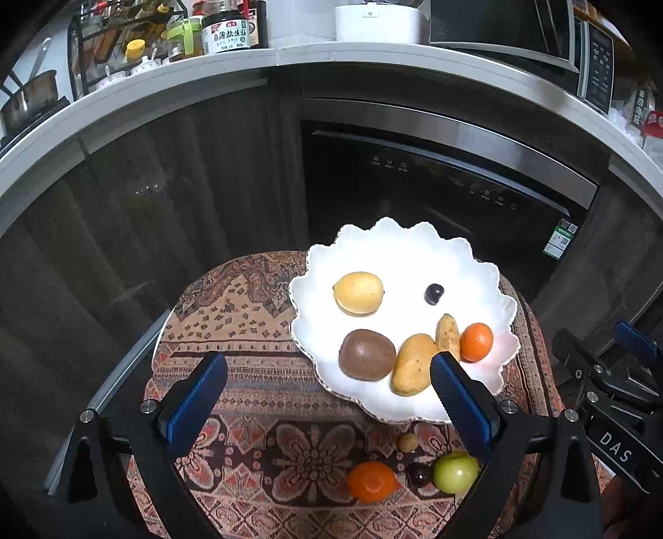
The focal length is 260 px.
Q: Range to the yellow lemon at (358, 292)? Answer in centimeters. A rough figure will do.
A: approx. 30 centimeters
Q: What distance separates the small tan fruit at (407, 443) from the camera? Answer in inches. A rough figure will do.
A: approx. 8 inches
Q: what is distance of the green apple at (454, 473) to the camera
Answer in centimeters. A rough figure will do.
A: approx. 17 centimeters
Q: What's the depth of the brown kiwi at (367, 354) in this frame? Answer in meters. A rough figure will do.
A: approx. 0.25 meters
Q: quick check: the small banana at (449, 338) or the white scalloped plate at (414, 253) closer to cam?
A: the small banana
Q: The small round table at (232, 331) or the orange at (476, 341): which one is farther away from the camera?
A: the small round table
